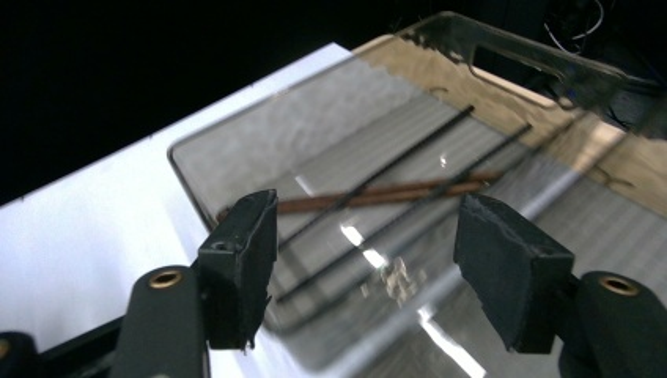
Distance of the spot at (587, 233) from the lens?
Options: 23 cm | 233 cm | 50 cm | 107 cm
23 cm
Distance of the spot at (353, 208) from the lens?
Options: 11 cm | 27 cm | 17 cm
27 cm
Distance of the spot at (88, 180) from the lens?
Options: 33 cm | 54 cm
33 cm
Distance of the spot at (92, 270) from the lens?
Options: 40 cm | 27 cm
27 cm
